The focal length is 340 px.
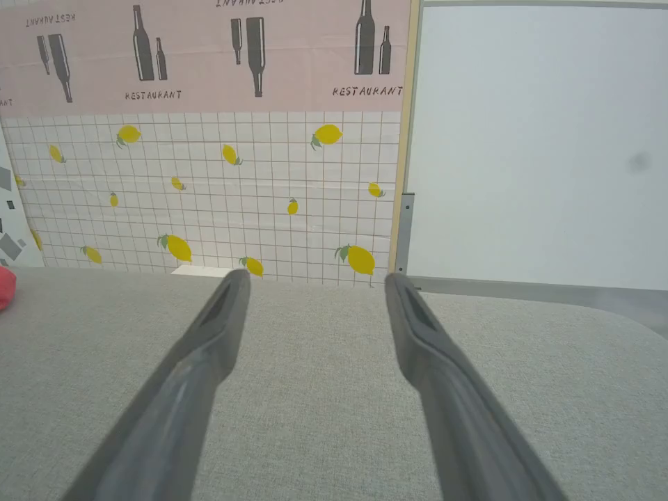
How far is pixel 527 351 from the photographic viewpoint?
0.382m

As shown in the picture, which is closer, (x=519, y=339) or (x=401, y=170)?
(x=519, y=339)

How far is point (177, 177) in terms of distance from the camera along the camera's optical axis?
1.005m

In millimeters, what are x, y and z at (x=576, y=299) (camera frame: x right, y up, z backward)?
(785, -160, -1168)

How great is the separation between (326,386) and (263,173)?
770 millimetres

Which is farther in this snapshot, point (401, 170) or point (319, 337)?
point (401, 170)

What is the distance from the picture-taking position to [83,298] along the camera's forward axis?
1.467ft

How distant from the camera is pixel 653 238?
107.9 cm

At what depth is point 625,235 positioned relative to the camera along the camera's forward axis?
3.568ft

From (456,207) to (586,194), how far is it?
1.192 feet

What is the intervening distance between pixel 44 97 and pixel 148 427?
52.67 inches

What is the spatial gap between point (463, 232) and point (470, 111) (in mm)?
364

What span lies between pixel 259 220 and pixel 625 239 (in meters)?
1.113

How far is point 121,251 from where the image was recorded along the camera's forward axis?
112.9cm

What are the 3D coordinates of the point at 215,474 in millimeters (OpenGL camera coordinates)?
(-83, -158, -233)

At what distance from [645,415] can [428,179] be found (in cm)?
86.5

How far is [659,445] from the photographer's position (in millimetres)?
276

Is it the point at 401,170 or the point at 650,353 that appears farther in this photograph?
the point at 401,170

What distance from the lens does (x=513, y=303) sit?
1.633 feet

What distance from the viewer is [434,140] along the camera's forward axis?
1049 millimetres

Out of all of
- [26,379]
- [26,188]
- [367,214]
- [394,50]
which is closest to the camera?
[26,379]

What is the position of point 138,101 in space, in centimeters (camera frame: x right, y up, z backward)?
(-56.2, 42.9, -93.3)

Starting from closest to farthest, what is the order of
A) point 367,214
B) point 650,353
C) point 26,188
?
point 650,353 → point 367,214 → point 26,188
